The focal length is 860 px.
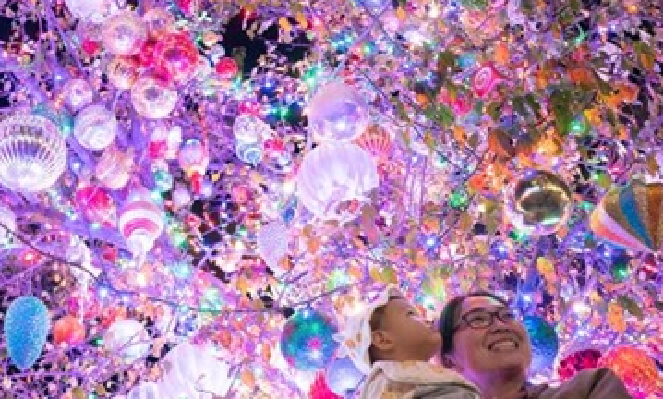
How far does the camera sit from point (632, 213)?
4.24m

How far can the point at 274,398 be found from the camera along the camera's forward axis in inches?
196

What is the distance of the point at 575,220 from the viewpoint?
5239 millimetres

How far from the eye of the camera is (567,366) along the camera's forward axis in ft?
15.1

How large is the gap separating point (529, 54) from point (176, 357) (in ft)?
8.95

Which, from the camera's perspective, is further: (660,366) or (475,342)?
(660,366)

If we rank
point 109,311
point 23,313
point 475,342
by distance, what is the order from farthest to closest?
point 109,311 > point 23,313 > point 475,342

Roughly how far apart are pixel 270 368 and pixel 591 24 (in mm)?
3395

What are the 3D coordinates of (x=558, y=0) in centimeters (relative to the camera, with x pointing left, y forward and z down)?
(-129, 519, -114)

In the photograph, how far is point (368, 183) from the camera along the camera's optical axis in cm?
439

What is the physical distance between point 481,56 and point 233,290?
2.05 metres

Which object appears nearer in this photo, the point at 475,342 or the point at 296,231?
the point at 475,342

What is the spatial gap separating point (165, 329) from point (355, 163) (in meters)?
1.86

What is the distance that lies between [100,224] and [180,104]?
168 centimetres

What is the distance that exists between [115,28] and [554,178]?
97.5 inches

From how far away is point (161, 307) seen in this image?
5683 millimetres

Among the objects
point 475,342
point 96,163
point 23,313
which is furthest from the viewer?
point 96,163

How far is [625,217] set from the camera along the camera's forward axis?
14.0 ft

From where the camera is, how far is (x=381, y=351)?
256cm

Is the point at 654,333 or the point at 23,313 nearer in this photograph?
the point at 23,313

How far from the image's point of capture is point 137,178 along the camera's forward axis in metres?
5.82

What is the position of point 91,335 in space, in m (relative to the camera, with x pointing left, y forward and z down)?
(2.08, 7.20, 1.18)

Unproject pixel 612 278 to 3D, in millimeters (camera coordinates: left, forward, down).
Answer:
(-1742, 5628, 500)
